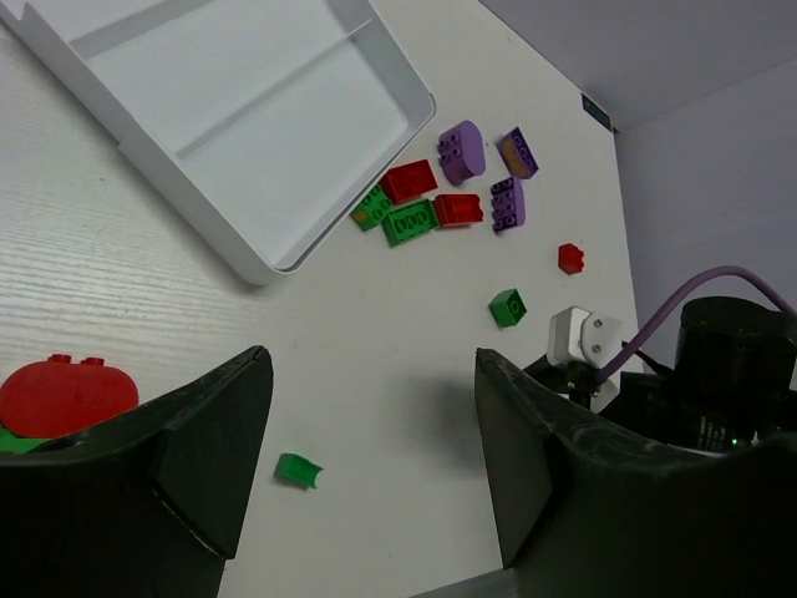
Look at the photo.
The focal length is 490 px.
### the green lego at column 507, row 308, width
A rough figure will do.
0.04 m.

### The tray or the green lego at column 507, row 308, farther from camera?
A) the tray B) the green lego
B

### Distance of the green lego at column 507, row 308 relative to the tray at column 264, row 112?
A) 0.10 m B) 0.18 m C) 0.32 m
C

